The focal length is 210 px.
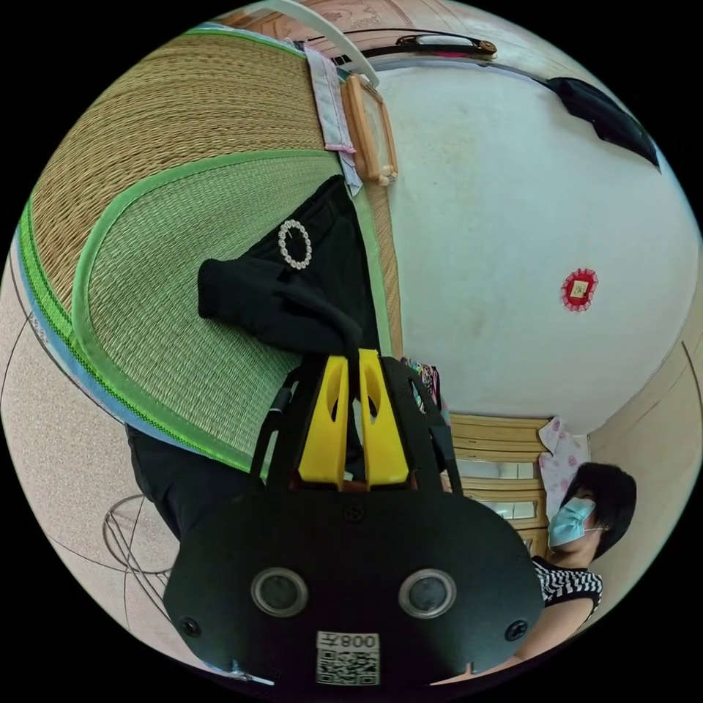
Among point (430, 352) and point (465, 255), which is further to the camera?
point (430, 352)

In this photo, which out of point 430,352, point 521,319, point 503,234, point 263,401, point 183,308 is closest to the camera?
point 183,308

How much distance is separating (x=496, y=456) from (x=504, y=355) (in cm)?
132.4

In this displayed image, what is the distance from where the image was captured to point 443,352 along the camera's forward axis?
5.580 ft

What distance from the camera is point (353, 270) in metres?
0.58

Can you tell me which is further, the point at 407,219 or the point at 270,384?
the point at 407,219

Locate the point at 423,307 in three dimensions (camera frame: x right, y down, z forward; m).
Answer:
(0.503, -0.369, 1.426)

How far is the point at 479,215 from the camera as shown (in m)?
0.82

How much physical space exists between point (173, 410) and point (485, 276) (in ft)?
4.85

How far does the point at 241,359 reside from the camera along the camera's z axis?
257 millimetres

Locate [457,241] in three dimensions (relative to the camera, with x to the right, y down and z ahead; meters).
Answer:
(0.589, -0.672, 0.982)

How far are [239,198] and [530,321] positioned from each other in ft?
5.72

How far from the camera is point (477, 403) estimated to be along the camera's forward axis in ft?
7.03

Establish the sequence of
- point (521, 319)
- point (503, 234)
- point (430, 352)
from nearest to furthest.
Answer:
point (503, 234)
point (521, 319)
point (430, 352)

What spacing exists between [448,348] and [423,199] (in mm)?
1171

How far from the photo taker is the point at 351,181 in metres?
0.49

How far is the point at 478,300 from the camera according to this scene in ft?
4.01

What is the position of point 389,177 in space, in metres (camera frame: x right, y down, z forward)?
(0.145, -0.759, 0.658)

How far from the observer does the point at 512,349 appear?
141.5 centimetres

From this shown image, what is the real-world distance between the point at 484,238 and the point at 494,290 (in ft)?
1.20

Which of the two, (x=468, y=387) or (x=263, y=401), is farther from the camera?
(x=468, y=387)

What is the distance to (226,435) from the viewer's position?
0.23 metres

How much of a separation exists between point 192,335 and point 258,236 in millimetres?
175
